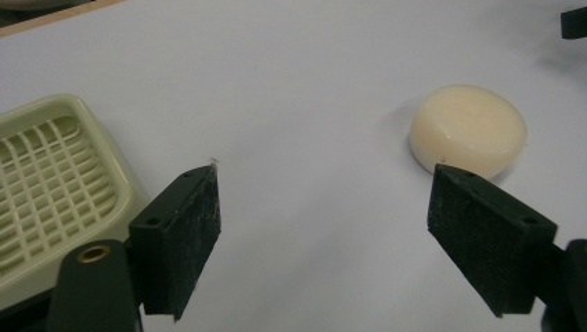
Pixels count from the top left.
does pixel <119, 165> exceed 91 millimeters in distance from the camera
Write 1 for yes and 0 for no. 1
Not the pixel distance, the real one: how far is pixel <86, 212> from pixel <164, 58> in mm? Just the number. 165
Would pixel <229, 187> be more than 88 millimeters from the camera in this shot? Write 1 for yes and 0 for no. 1
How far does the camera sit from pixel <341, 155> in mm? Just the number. 212
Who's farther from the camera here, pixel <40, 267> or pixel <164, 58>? pixel <164, 58>
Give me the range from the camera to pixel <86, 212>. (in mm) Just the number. 171
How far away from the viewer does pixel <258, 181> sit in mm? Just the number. 199
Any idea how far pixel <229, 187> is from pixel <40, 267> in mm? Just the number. 100
